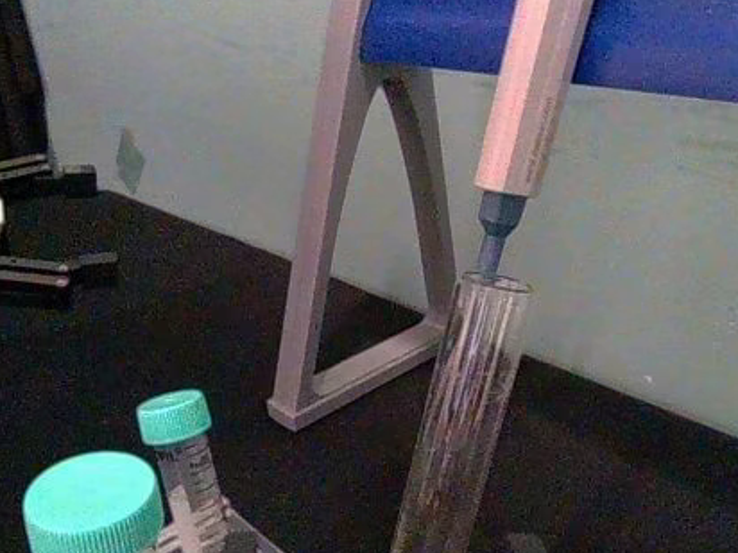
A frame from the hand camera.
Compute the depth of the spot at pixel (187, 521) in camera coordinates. around 21.5 centimetres
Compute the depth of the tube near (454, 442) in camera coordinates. around 16.3 centimetres
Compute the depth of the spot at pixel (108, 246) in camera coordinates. around 69.5 centimetres
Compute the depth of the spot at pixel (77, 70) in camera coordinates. around 84.1 centimetres
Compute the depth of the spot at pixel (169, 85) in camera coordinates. around 71.7 centimetres
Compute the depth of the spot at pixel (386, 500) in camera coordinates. around 35.3 centimetres
